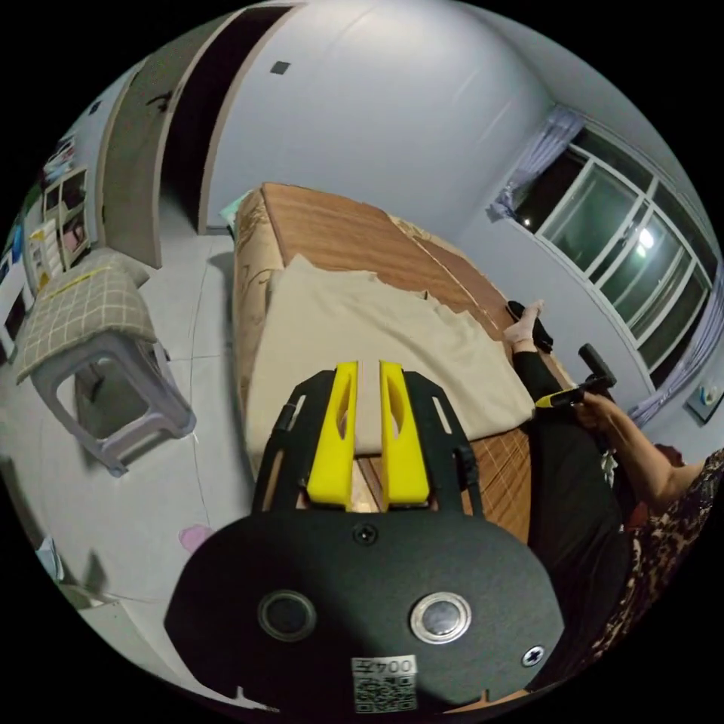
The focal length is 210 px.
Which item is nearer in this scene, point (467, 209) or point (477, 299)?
point (477, 299)

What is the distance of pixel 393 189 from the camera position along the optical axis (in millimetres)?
1851

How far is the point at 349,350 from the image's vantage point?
36.5cm

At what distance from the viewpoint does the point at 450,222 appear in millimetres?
2472

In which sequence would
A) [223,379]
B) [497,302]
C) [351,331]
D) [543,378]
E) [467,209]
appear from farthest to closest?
[467,209], [497,302], [223,379], [543,378], [351,331]

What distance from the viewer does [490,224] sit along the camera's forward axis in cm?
231.3

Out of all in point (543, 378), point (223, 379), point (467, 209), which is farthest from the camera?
point (467, 209)

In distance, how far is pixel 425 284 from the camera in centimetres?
81.5

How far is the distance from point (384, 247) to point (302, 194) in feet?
2.14

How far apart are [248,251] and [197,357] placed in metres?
0.67

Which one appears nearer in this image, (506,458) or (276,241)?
(506,458)

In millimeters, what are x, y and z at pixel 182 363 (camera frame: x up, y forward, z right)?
(17, 834, -931)

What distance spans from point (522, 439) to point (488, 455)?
0.23 metres

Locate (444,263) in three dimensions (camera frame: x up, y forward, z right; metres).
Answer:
(0.662, 1.211, 0.500)

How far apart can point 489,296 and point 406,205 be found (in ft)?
5.57

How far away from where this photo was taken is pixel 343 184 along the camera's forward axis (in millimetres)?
1638

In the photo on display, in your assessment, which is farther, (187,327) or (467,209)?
(467,209)

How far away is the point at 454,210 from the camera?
2.31 metres

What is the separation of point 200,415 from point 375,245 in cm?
109.0

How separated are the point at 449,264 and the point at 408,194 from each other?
148.0 cm

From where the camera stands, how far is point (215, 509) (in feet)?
1.92

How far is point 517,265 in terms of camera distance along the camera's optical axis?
84.93 inches

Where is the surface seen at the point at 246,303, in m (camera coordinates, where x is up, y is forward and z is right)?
(0.153, 0.451, -0.287)
